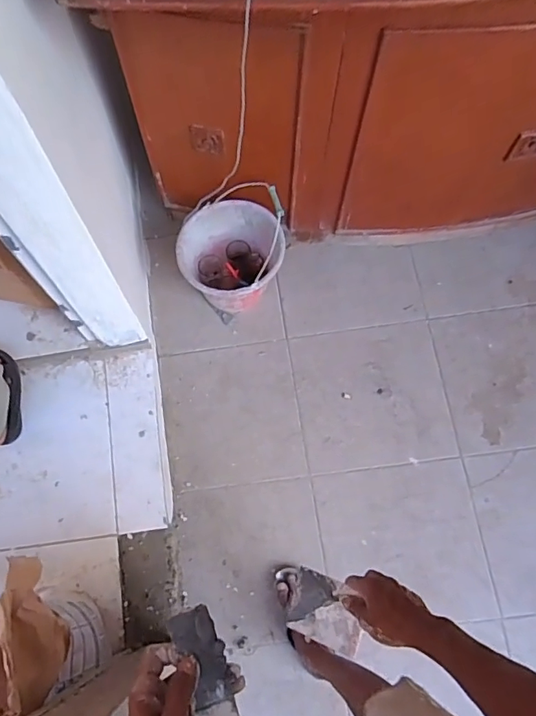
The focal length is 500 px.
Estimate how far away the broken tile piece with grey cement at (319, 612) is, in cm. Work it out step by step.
Edges: (289, 596), (362, 630)
Physical size ≈ 11.2 cm
Apparent size = sqrt((362 - 289)^2 + (630 - 596)^2) = 81 px
Depth = focal length * physical size / apparent size = 500 * 11.2 / 81 = 69.1 cm
